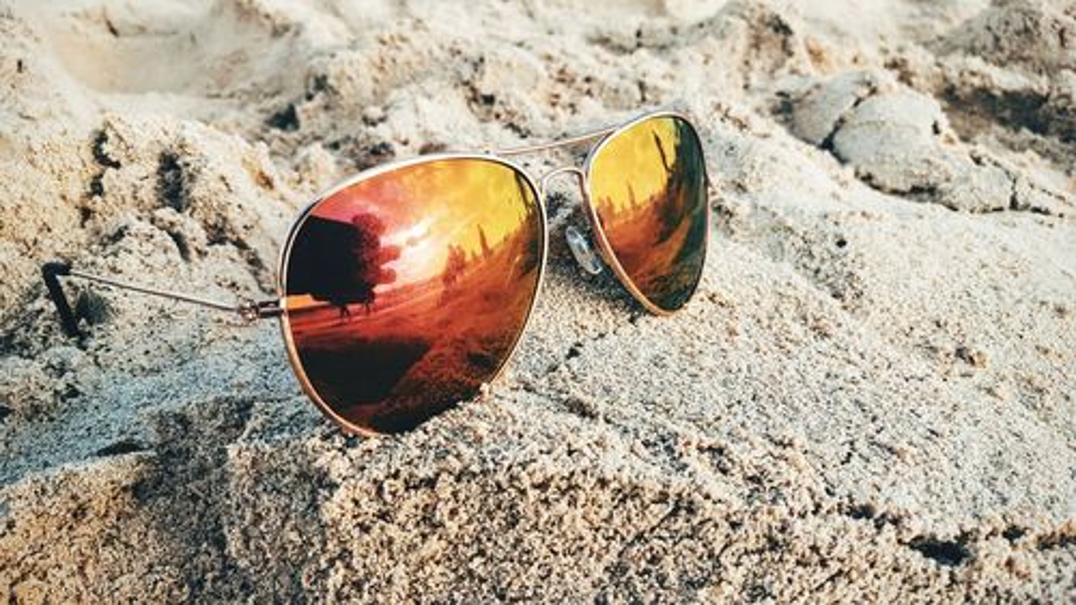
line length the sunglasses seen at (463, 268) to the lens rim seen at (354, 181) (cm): 4.2
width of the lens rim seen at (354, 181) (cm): 6.2
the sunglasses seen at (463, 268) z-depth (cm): 32.0
